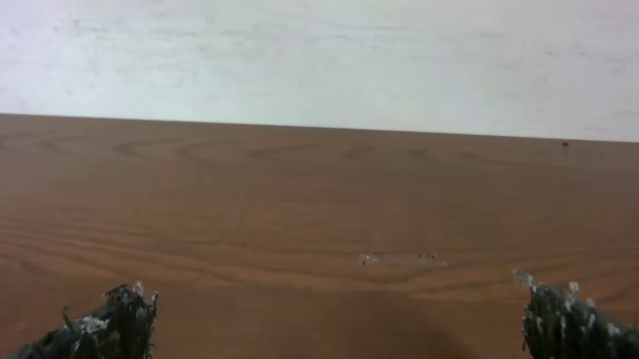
What's the camera depth reading for the white wall at (332, 35)?
=> 548 millimetres
does the camera sit more than 200 millimetres from the point at (213, 327)
Return a boolean.
=> True
Which one is closer to the lens, the point at (469, 286) or the point at (517, 151), in this image?
=> The point at (469, 286)
How far away from the viewer does the point at (83, 350) sit?
=> 76 millimetres
Give the 3D distance separating the point at (222, 48) and the white wall at (332, 35).
=> 165 millimetres
how far the point at (213, 327) from the point at (258, 163)
=> 262 millimetres
